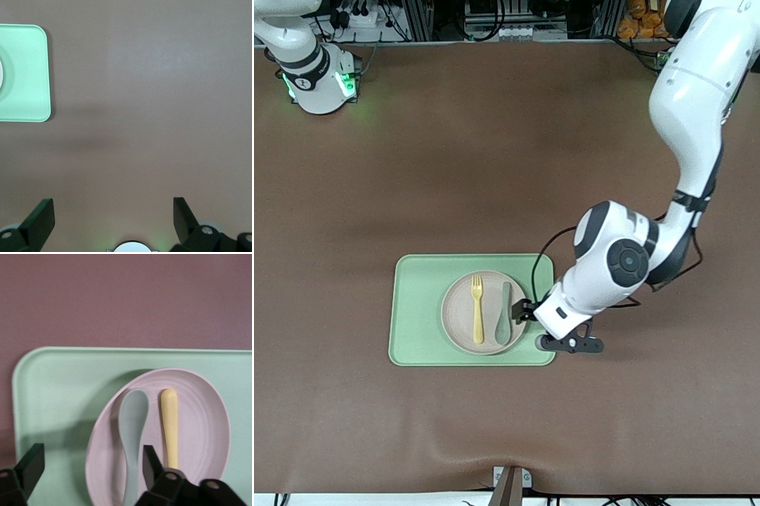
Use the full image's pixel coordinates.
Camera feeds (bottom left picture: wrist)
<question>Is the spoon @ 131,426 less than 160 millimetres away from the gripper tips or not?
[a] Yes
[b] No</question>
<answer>[a] Yes</answer>
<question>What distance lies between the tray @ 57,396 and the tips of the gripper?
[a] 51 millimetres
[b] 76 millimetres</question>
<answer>[b] 76 millimetres</answer>
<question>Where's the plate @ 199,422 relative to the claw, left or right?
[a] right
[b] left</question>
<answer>[a] right</answer>
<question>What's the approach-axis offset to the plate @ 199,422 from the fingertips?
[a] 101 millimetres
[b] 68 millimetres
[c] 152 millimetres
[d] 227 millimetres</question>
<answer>[a] 101 millimetres</answer>
